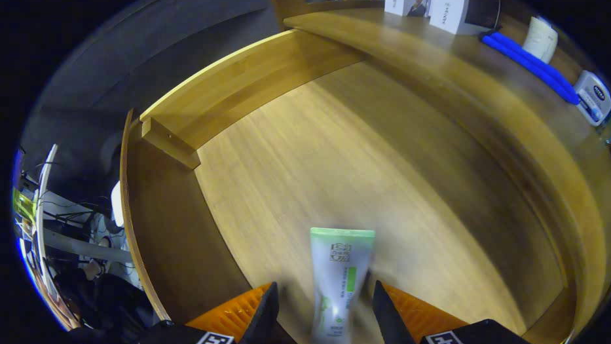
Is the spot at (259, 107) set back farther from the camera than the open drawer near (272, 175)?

Yes.

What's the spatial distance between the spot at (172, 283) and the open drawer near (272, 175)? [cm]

~15.3 cm.

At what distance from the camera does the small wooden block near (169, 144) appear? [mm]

~212 mm.

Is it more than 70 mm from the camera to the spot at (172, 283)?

Yes.

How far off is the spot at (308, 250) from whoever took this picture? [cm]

~18.1 cm.

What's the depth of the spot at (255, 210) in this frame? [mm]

~210 mm.

